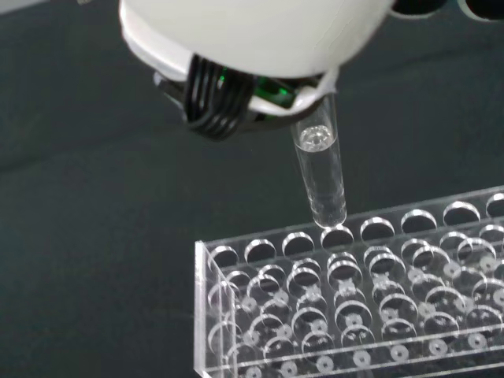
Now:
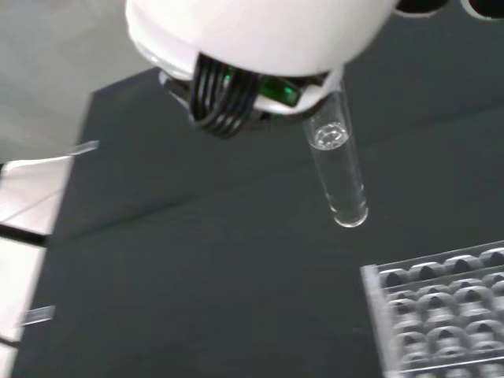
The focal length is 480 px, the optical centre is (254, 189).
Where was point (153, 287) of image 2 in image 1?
out of view
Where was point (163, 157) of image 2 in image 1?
[3, 112]
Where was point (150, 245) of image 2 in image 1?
out of view
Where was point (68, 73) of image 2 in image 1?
out of view
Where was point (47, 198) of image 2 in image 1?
out of view
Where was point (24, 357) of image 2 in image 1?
out of view
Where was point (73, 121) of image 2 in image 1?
out of view
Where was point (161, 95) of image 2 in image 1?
[13, 42]
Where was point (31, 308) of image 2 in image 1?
out of view
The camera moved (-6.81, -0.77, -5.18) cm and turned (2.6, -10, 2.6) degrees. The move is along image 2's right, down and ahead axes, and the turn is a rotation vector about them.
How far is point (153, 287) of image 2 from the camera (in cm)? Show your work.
Match in image 1: out of view, so can't triangulate
Depth by eye ~ 52.9 cm
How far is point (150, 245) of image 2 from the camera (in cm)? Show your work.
Match in image 1: out of view, so can't triangulate
Depth by eye ~ 57.3 cm
